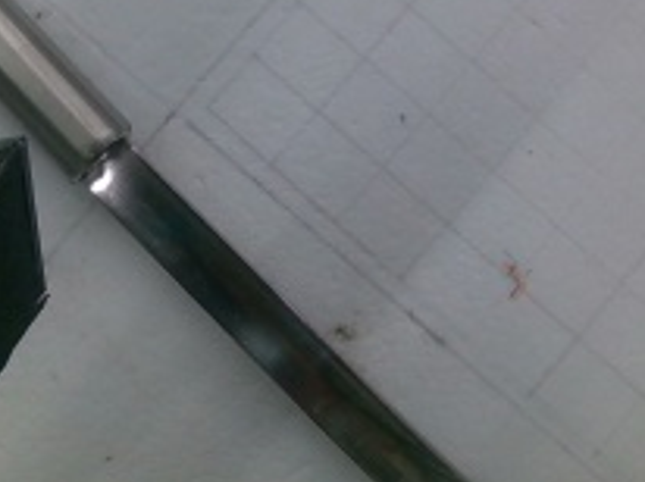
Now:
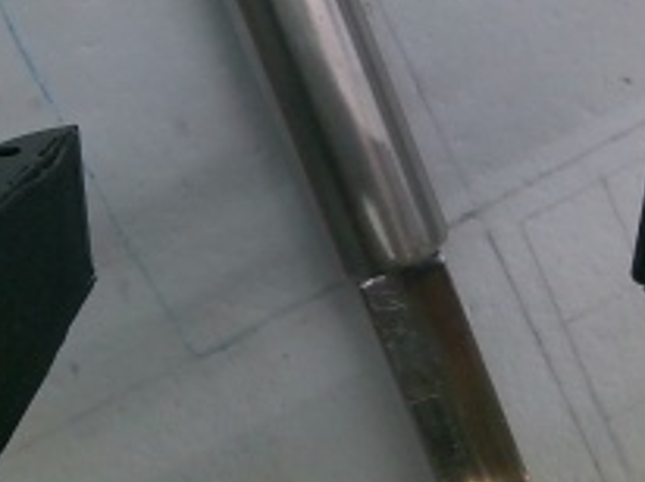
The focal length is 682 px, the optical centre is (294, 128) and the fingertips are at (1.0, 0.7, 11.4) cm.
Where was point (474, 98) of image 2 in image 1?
[141, 39]
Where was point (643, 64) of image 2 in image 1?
out of view
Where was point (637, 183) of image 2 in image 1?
[280, 47]
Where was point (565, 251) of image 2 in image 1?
[248, 114]
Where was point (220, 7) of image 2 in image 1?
out of view
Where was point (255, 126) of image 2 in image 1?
[4, 116]
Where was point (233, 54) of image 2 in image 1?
out of view
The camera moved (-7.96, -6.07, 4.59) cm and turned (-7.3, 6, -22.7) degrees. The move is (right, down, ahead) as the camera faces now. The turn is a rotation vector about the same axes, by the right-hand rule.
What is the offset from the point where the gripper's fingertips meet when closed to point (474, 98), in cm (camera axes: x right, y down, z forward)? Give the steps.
Match in image 1: (141, 39)
Lens distortion: small
Without the rotation = (141, 39) rotated by (7.3, -6, 22.7) degrees = (127, -123)
Shift in x = 127 − 474 = -347 px
Pixels from centre = 127 − 294 = -167 px
Depth = (focal length × move right − pixels from centre × move ahead) / shift = (682 × (-7.96) − (-167) × 4.59) / (-347) = (-5428.72 − (-766.53)) / (-347) = -4662.19 / (-347) = 13.4 cm
Right of the camera = (x − centre x) × depth / focal length = (474 − 294) × 13.4 / 682 = 3.5 cm
Down from the camera = (y − centre y) × depth / focal length = (98 − 128) × 13.4 / 682 = -0.6 cm
From the fingertips = (right, down, depth) − fingertips = (3.5, -0.6, 13.4) − (1.0, 0.7, 11.4) = (2.5, -1.3, 2.0) cm
Between the fingers? no
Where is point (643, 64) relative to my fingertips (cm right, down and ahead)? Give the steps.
Match in image 1: out of view, so can't triangulate
Estimated depth ≈ 13.7 cm
Right of the camera = (x − centre x) × depth / focal length = (643 − 294) × 13.7 / 682 = 7.0 cm
Down from the camera = (y − centre y) × depth / focal length = (64 − 128) × 13.7 / 682 = -1.3 cm
From the fingertips = (right, down, depth) − fingertips = (7.0, -1.3, 13.7) − (1.0, 0.7, 11.4) = (6.0, -2.0, 2.3) cm
Between the fingers? no
